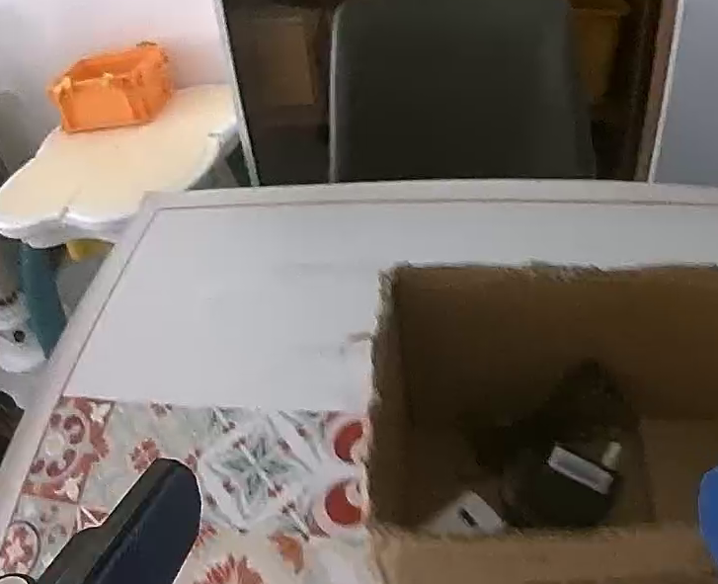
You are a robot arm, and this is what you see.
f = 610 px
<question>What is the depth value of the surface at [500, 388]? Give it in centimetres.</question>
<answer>~36.6 centimetres.</answer>
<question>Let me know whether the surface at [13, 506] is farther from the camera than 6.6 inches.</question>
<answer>Yes.</answer>
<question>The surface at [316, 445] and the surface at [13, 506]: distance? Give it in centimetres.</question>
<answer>~25.6 centimetres.</answer>
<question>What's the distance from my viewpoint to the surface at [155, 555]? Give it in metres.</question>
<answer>~0.092 metres.</answer>
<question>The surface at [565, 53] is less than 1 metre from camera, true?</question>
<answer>Yes.</answer>
